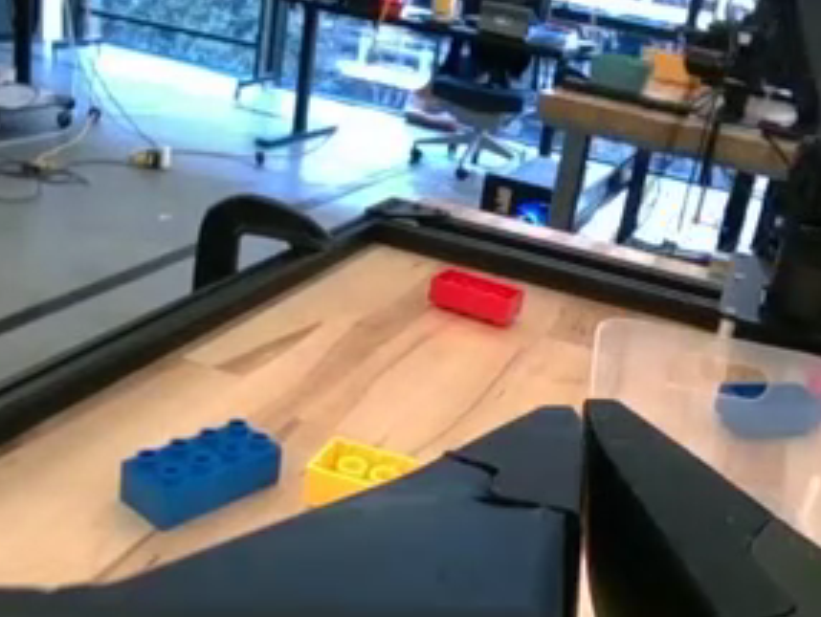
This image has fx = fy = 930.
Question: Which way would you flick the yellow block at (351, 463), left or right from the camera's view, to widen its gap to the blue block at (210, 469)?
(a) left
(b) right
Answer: (b)

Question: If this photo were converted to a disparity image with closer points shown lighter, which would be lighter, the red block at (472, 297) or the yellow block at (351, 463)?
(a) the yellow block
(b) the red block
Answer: (a)

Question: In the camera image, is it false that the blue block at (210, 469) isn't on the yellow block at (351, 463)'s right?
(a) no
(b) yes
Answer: (a)

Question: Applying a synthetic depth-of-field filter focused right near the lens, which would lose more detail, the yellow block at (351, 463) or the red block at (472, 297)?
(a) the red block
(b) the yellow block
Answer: (a)

